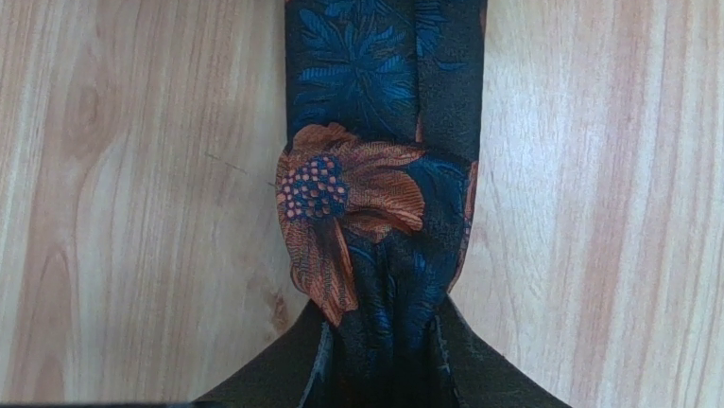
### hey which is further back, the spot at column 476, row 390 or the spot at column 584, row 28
The spot at column 584, row 28 is farther.

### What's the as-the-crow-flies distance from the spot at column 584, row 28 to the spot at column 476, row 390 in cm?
Roughly 11.4 cm in a straight line.

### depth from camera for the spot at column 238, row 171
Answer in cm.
Maybe 16.0 cm.

